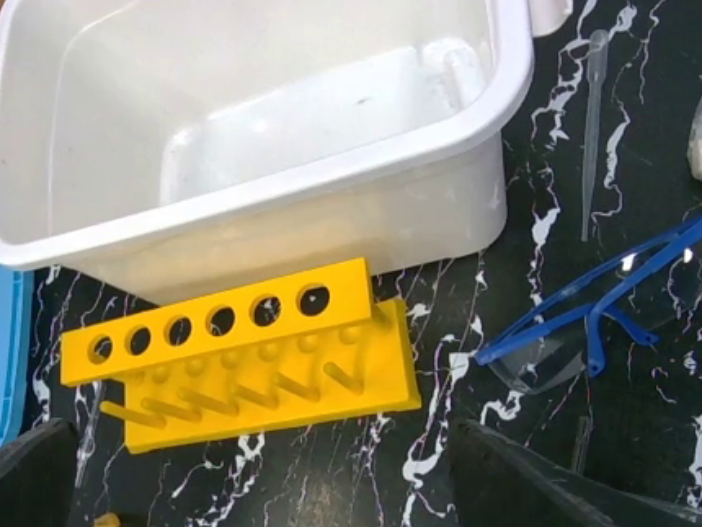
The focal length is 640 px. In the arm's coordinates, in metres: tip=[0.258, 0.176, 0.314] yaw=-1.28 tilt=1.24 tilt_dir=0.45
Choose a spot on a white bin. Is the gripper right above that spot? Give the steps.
White bin: pixel (232, 219)
Where the gripper would land: (474, 524)
Gap right in the image ≈ -0.076 m
Gap up in the image ≈ 0.144 m
Image right, in the arm's axes = (cos(yaw), sin(yaw)) = (cos(-1.28), sin(-1.28)) = (0.287, -0.958)
Image up, in the arm's axes = (-sin(yaw), cos(yaw)) = (0.958, 0.287)
Move = gap right × image right + gap up × image up = -0.076 × (0.287, -0.958) + 0.144 × (0.958, 0.287) = (0.116, 0.114) m
Target = tip + move = (0.258, 0.176) + (0.116, 0.114) = (0.374, 0.290) m
Distance to move = √(0.116² + 0.114²) = 0.163 m
Lined up (within 0.02 m)? 0.163 ≥ 0.02, so no
